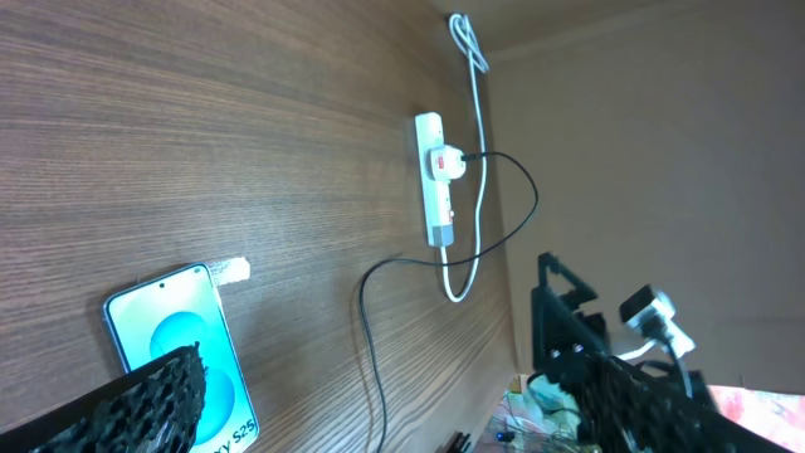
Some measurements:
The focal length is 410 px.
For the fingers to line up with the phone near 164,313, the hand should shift 154 millimeters to the left.
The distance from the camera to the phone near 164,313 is 261 millimeters.
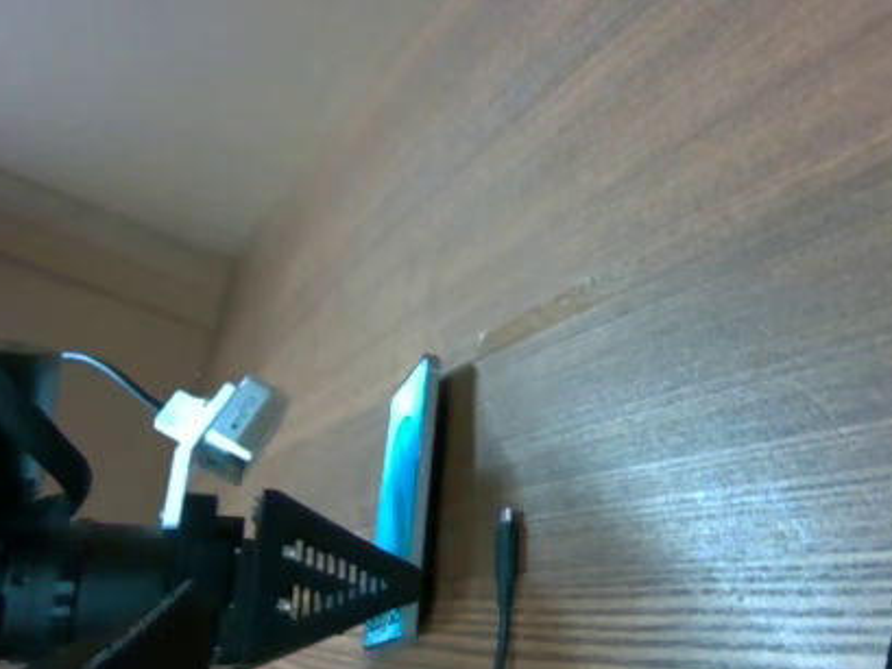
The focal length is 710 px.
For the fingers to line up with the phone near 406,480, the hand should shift 76 millimeters to the left.
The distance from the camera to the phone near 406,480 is 363 millimeters.
